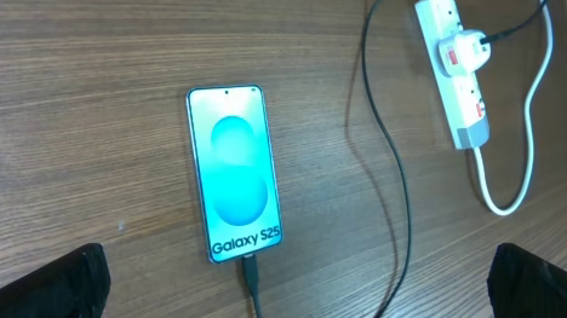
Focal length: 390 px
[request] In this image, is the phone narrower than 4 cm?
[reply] No
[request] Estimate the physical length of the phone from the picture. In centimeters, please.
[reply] Probably 14.2 cm.
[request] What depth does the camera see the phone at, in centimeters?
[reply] It's about 33.6 cm away.
